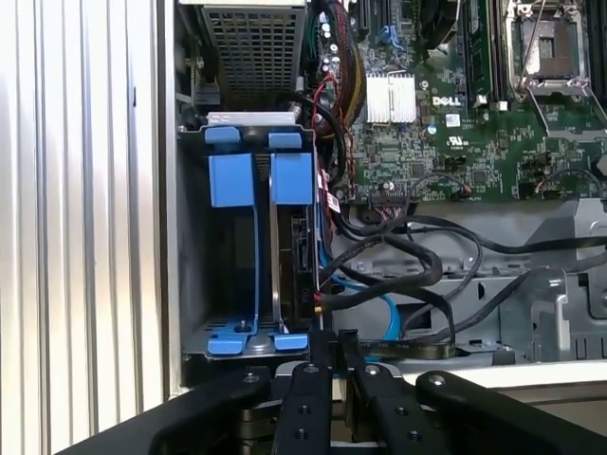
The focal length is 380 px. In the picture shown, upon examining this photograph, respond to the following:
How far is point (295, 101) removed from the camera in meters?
0.263

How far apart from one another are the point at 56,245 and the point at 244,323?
0.210 m

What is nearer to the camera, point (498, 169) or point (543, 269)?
point (543, 269)

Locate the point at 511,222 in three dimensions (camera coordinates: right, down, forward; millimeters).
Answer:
(199, -10, 356)

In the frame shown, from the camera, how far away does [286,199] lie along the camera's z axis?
0.186m

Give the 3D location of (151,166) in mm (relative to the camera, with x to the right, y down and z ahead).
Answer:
(-135, -59, 333)

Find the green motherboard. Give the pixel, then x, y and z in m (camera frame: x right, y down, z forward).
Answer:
[455, 114], at (0.141, -0.109, 0.344)

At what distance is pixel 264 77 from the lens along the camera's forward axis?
0.261 meters

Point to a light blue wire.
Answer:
(393, 320)

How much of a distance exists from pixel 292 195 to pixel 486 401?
12.5 centimetres

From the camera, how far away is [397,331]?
0.189 metres

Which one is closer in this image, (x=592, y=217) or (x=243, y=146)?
(x=243, y=146)

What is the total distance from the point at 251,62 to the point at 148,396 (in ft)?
0.923

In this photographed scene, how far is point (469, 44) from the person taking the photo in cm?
33.8

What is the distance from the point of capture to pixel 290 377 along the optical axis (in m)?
0.106

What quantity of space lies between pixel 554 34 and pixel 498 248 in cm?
21.6

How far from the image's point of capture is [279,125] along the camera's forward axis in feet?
0.628

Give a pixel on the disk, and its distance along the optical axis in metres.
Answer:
(296,254), 0.190 metres

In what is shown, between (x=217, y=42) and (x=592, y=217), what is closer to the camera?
(x=217, y=42)

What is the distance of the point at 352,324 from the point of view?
0.804ft
